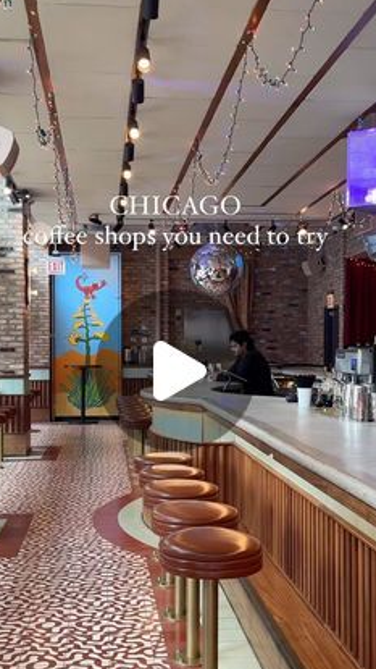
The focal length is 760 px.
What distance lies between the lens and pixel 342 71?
5.86m

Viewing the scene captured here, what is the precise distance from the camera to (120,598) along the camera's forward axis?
4172mm

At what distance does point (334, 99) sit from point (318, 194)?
408 centimetres

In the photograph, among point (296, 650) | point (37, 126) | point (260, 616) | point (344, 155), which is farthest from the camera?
point (344, 155)

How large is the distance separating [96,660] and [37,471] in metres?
5.26

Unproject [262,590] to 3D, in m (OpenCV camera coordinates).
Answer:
(0.35, 1.20, 3.53)

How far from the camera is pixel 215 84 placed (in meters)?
6.07

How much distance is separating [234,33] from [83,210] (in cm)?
678

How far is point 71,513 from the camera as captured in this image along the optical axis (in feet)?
20.5

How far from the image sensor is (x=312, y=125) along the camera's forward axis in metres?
7.23

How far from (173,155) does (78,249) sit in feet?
20.0

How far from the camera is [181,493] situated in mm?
3634

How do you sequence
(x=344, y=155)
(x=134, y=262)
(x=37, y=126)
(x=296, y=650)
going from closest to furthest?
(x=296, y=650) < (x=37, y=126) < (x=344, y=155) < (x=134, y=262)

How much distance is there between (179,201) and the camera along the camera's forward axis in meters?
10.9

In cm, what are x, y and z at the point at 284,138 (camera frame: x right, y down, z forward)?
(96, -193, 764)

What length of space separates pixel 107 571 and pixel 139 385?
936cm

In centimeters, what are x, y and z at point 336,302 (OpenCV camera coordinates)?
(242, -51, 1252)

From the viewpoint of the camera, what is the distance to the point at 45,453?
986cm

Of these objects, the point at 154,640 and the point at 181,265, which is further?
the point at 181,265

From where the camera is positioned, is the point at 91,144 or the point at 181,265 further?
the point at 181,265

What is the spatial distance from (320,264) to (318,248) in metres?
0.29

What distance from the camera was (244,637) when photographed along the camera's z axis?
373 centimetres

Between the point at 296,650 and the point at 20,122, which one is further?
the point at 20,122
